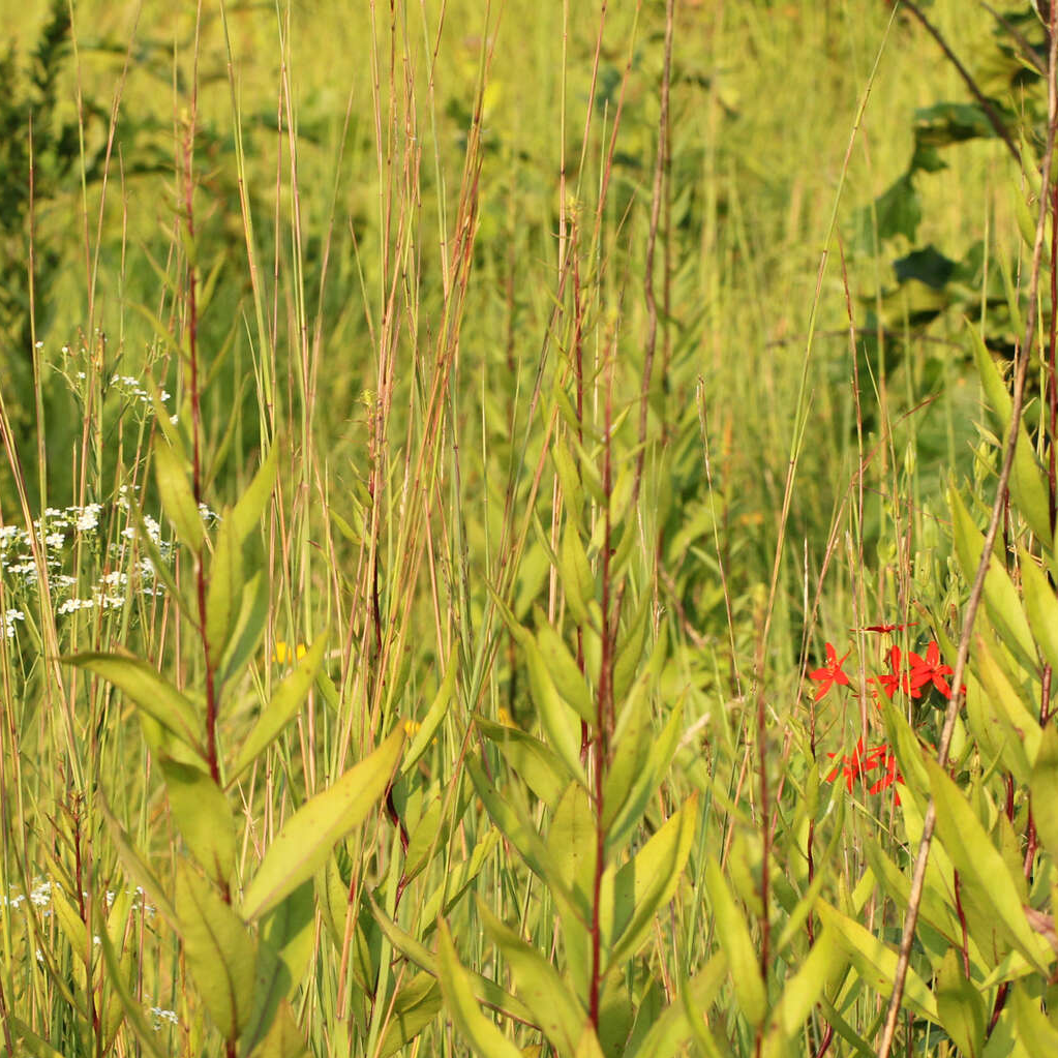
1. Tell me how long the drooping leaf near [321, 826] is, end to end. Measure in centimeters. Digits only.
8.1
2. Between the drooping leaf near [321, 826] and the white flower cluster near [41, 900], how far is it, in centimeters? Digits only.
47.7
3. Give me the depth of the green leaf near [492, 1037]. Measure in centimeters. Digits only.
97.1
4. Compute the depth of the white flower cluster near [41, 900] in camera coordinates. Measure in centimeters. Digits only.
140.9
